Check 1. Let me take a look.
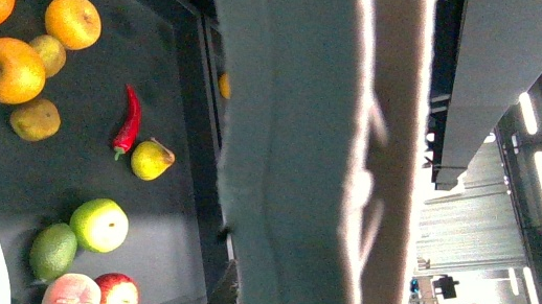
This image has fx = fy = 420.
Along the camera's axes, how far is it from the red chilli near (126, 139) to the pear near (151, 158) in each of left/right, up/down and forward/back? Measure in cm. 4.0 cm right / 3.1 cm down / 2.5 cm forward.
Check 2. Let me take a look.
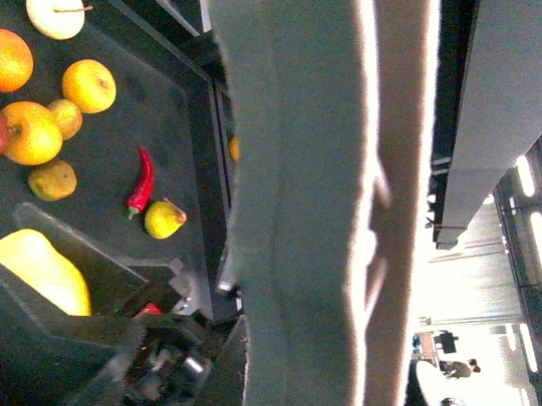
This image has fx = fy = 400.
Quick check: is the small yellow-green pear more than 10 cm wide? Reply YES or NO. NO.
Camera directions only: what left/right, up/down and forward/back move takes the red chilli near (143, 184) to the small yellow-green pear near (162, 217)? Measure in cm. 3.5 cm right / 6.0 cm down / 0.4 cm forward.
